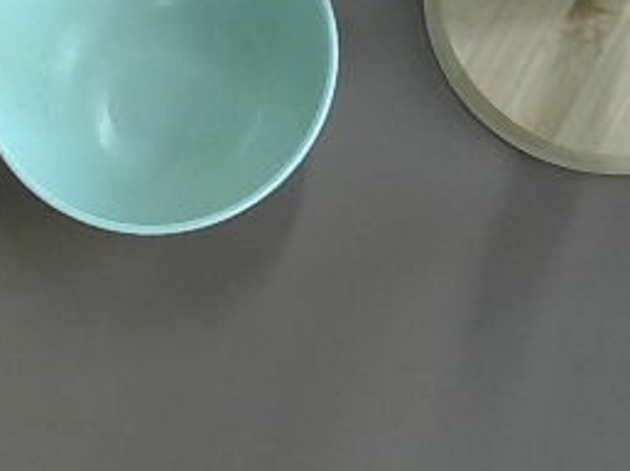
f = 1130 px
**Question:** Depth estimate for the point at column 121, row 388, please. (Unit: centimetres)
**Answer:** Roughly 44.7 cm.

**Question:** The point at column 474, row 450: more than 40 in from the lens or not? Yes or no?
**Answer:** No

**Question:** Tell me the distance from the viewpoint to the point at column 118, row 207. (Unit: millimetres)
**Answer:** 428 mm.

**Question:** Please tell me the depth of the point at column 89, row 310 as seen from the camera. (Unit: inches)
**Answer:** The depth is 17.8 in.

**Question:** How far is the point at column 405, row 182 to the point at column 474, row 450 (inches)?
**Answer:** Somewhere around 4.3 in.

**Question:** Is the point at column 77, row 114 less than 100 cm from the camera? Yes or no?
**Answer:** Yes

